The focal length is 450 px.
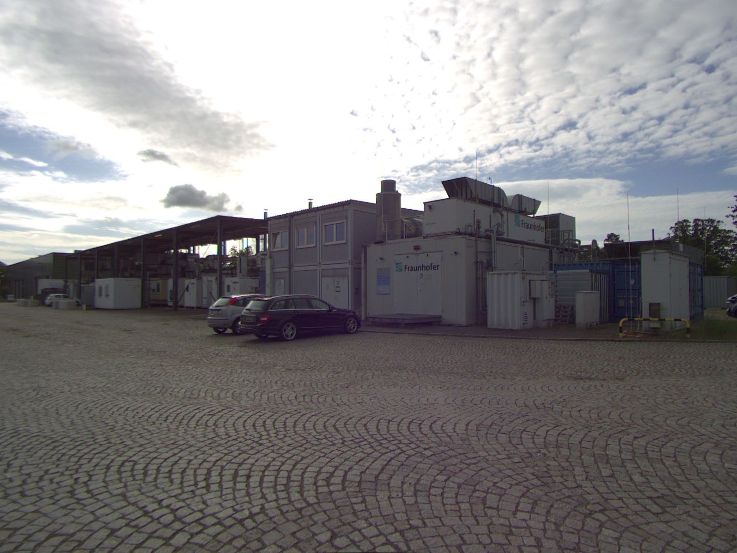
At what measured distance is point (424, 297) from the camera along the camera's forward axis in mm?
19241

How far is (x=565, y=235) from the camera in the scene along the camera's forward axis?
24.5 meters

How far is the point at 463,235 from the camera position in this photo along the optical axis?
711 inches

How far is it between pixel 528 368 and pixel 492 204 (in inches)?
493

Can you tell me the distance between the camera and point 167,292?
44.9 metres

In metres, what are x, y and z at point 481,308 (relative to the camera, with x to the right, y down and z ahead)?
(4.68, 1.30, 18.86)

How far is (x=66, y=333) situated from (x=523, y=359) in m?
16.3

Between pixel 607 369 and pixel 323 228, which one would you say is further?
pixel 323 228

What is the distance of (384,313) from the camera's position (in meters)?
18.1

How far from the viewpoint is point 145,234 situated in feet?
152

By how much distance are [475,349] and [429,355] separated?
164cm

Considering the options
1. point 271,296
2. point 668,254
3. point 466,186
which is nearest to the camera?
point 668,254

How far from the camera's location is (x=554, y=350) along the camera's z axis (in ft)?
38.0

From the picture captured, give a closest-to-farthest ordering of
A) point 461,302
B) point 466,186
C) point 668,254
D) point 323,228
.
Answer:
1. point 668,254
2. point 461,302
3. point 466,186
4. point 323,228

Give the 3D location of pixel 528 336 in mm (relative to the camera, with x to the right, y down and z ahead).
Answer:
(5008, 1817, 14203)

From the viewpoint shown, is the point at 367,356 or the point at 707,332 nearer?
the point at 367,356

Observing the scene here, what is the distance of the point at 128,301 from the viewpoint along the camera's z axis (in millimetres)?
43332

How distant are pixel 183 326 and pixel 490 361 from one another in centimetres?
1436

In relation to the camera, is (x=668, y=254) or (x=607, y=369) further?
(x=668, y=254)

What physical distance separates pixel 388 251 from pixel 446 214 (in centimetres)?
342

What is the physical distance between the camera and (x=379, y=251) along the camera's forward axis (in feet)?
69.3

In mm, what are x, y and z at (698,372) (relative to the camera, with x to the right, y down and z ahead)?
(6526, 1813, 8922)

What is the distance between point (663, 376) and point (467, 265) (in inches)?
404
